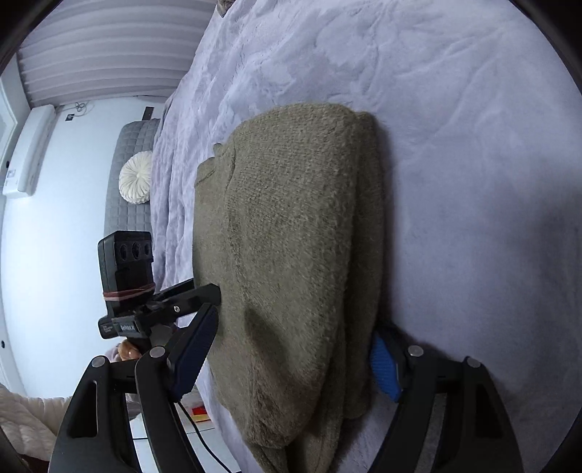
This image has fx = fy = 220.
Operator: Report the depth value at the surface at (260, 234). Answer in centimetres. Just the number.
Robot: 11.1
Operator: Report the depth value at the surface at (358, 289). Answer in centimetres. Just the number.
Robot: 9.0
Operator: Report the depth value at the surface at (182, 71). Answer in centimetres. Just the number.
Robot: 135.6
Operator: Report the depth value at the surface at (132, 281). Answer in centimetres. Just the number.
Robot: 20.7
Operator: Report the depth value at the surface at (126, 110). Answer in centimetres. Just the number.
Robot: 146.4
